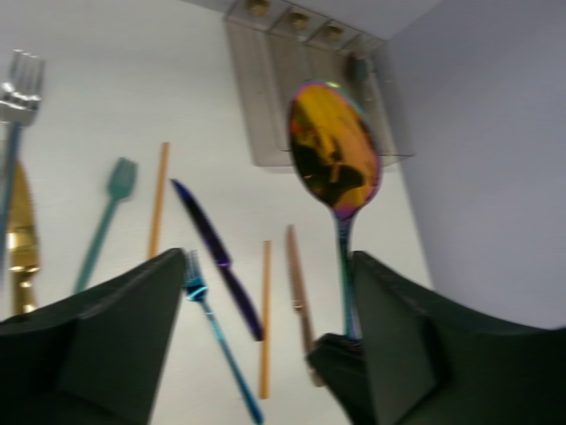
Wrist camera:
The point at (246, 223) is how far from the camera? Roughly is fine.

Approximately 44 cm.

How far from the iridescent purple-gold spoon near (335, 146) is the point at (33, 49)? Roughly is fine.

Approximately 36 cm.

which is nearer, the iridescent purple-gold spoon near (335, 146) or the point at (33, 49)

The iridescent purple-gold spoon near (335, 146).

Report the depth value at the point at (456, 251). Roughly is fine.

Approximately 67 cm.

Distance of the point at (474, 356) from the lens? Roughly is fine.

Approximately 6 cm.

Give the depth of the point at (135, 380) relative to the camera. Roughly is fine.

Approximately 10 cm.

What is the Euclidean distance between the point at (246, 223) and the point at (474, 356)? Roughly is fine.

Approximately 39 cm.

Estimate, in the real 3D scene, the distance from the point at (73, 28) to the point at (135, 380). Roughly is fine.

Approximately 40 cm.

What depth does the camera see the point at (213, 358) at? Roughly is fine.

Approximately 37 cm.

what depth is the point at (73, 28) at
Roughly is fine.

Approximately 36 cm.

